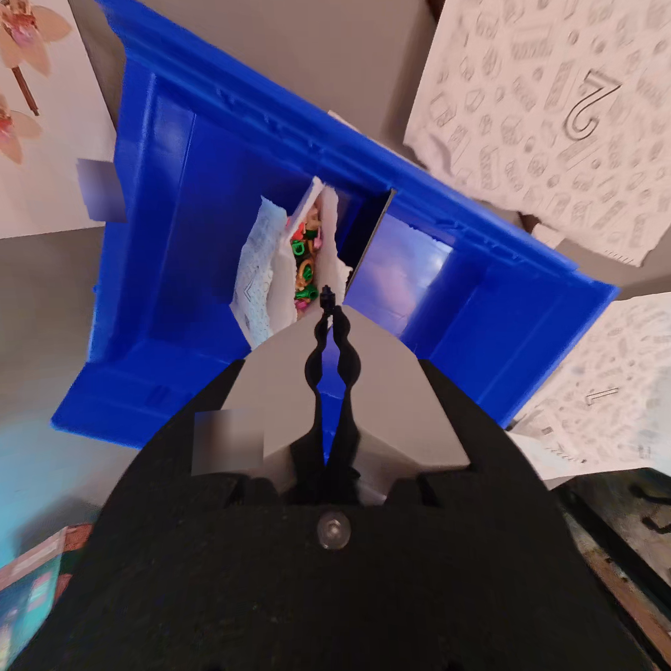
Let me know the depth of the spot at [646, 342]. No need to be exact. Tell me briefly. Estimated at 30 centimetres.
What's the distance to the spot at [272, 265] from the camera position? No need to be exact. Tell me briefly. Estimated at 16 centimetres.
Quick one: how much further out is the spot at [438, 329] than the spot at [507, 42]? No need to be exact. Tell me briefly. Approximately 9 centimetres.
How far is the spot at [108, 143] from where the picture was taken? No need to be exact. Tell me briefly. Maybe 20 centimetres.
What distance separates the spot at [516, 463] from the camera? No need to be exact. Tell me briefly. Maybe 6 centimetres.
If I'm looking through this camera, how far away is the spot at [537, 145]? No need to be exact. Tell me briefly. Around 22 centimetres.
